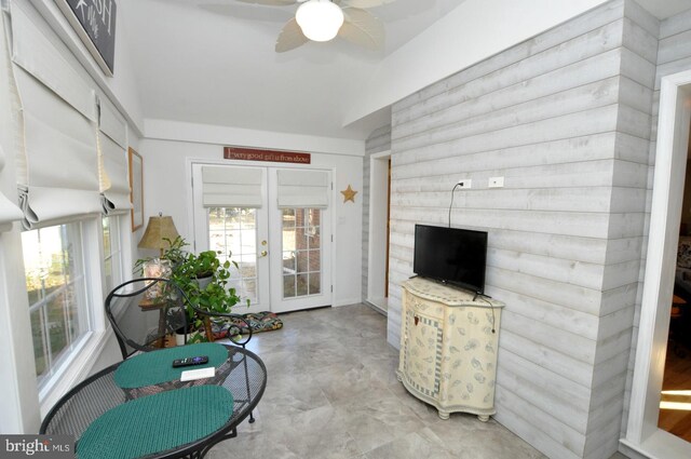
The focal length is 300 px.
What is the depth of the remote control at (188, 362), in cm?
147.2
